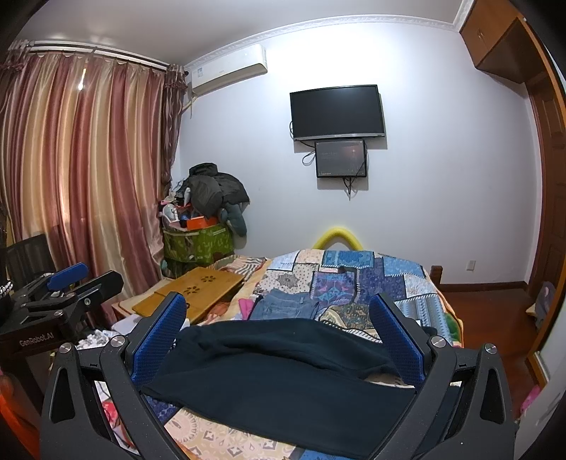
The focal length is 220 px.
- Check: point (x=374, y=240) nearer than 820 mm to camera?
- no
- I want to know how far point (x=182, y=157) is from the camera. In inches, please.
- The camera is 83.5 in from point (x=182, y=157).
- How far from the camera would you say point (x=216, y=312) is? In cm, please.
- Roughly 83.8 cm.
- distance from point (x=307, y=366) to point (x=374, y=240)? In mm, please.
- I get 1445 mm.
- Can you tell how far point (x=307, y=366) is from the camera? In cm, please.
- 37.9 cm.
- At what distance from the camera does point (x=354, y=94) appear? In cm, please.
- Point (x=354, y=94) sits about 131.3 cm away.
